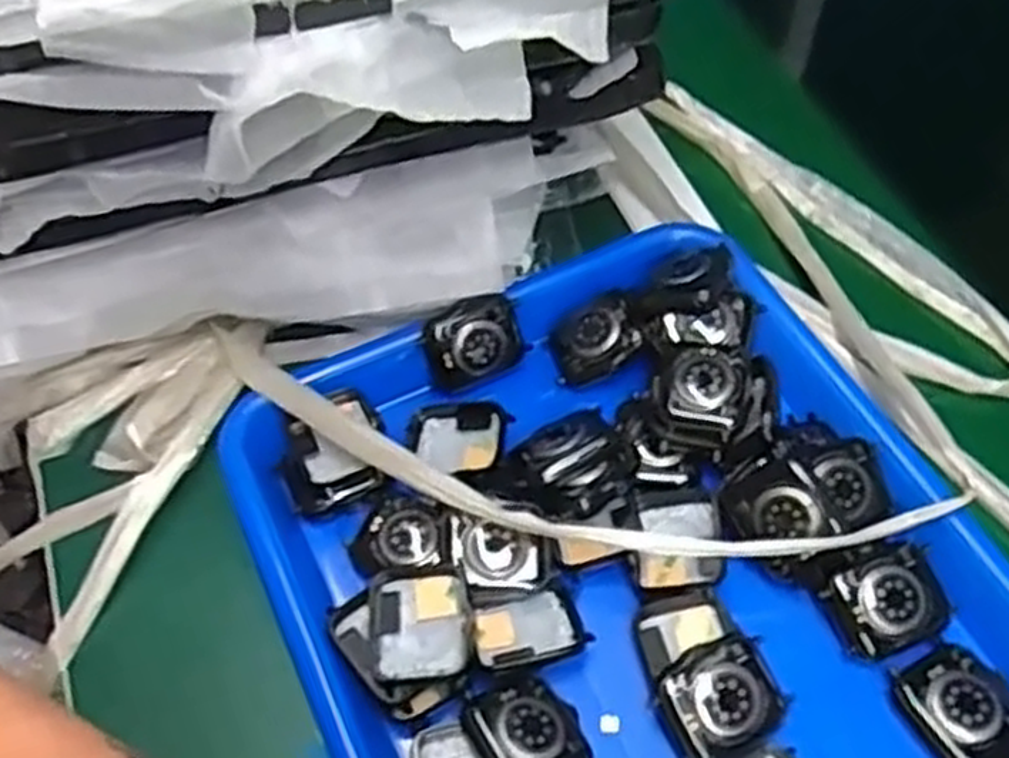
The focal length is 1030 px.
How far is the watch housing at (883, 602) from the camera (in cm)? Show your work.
Edges: (832, 626), (932, 571)
Real span: about 4.4 cm
Span in the image = sqrt((932 - 832)^2 + (626 - 571)^2) = 114 px
Depth = focal length * real span / span in the image = 1030 * 4.4 / 114 = 39.8 cm
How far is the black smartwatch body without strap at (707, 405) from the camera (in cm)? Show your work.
Edges: (701, 347), (701, 448)
Real span: about 4.3 cm
Span in the image = 448 - 347 = 101 px
Depth = focal length * real span / span in the image = 1030 * 4.3 / 101 = 43.9 cm
